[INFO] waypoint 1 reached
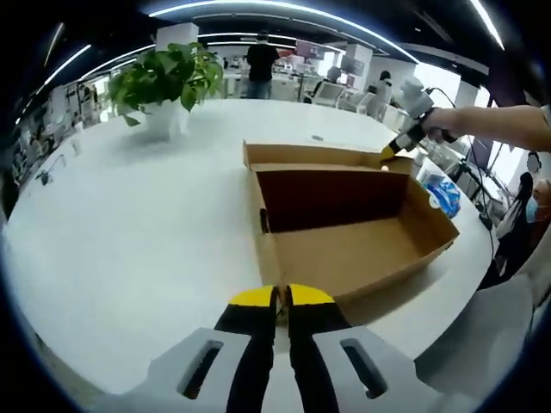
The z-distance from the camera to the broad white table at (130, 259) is 180 mm.
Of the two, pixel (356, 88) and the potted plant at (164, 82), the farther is pixel (356, 88).
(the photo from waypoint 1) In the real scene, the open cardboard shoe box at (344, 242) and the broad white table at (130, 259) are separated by 309 mm, point to point.
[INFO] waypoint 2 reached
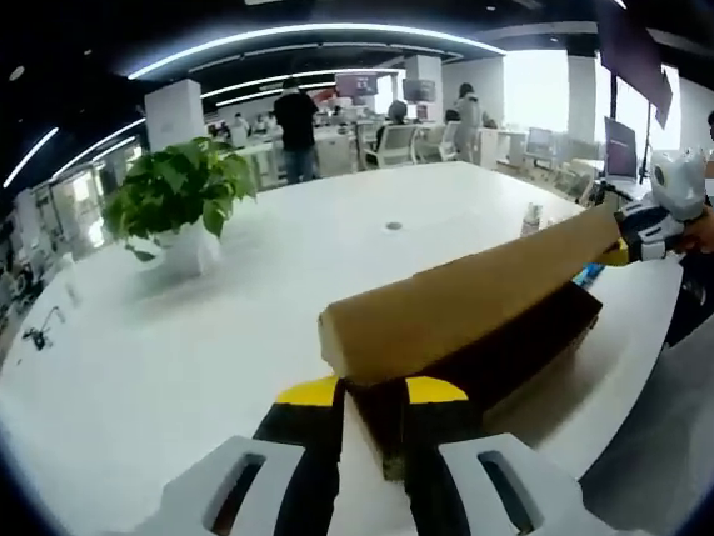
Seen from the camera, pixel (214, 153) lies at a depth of 481 mm.
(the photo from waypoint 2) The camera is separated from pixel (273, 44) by 3320 mm.
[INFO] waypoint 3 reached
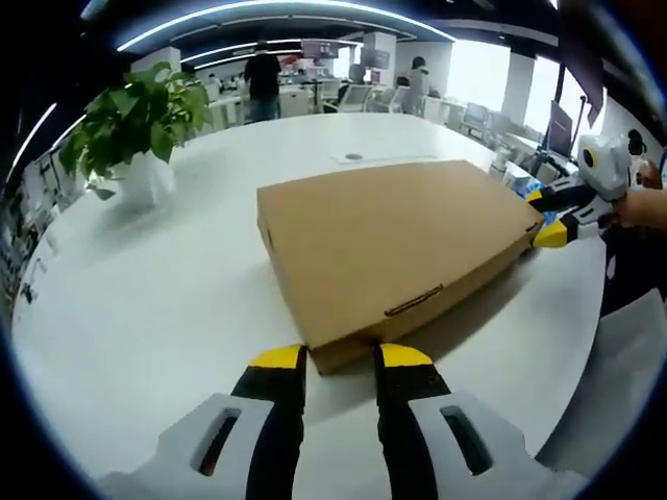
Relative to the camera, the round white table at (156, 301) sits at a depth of 189 mm.
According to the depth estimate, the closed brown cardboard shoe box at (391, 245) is 138 mm from the camera.
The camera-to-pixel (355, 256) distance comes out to 130 mm.
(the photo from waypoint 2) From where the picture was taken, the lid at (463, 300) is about 117 mm away.
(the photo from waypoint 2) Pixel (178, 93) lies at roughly 3396 mm from the camera.
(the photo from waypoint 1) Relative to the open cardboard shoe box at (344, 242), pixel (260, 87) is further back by 2069 mm.
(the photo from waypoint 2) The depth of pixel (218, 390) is 281 mm.
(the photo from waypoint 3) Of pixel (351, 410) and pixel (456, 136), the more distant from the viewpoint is pixel (456, 136).
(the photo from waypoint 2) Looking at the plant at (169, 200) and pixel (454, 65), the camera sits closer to the plant at (169, 200).
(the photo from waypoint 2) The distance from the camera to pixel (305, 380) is 294 mm.
